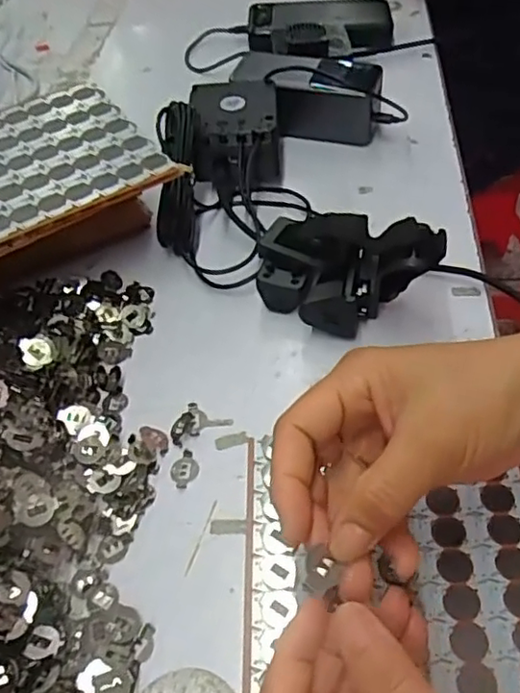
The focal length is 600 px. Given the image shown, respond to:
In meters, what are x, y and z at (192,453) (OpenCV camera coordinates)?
(-0.039, 0.064, 0.359)

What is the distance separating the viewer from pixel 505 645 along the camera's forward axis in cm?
27.5

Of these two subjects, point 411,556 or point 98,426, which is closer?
point 411,556

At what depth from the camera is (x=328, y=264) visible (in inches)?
15.35

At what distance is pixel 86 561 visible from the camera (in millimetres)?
324

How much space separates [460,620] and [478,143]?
87.7 centimetres

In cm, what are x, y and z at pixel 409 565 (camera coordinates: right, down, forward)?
(6.1, 8.9, 23.8)

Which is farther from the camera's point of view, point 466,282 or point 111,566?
point 466,282

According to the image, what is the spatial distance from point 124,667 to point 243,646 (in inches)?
2.24

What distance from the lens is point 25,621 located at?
0.29 meters

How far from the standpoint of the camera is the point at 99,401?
390 mm

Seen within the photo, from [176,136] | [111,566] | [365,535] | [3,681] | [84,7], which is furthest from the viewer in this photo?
[84,7]

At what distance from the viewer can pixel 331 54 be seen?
23.55 inches

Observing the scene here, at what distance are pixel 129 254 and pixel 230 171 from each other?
10.6 cm

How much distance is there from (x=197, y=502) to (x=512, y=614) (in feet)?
0.57

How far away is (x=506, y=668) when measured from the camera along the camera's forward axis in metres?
0.27

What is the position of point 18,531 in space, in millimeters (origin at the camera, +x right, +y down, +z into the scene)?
(-123, 95, 316)

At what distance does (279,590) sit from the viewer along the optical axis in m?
0.30

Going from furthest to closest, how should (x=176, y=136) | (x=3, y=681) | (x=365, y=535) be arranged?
(x=176, y=136) → (x=3, y=681) → (x=365, y=535)

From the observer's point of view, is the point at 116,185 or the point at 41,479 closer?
the point at 41,479

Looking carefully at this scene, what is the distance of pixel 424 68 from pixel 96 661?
599mm

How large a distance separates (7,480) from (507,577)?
0.875ft

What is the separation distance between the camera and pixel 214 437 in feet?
1.20
